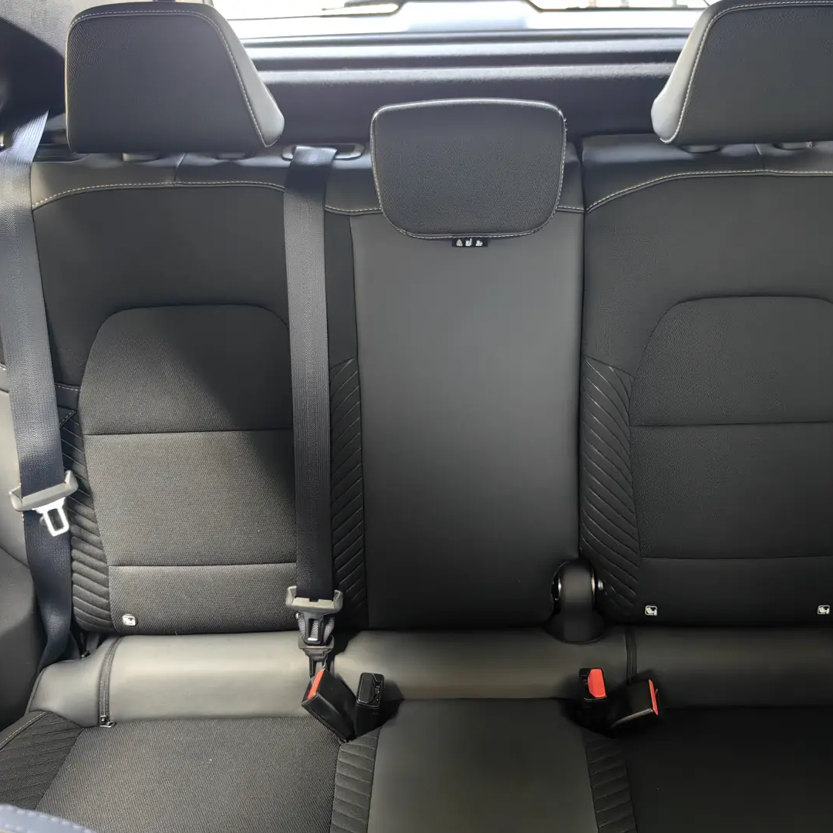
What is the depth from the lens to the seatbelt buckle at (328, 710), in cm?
103.3
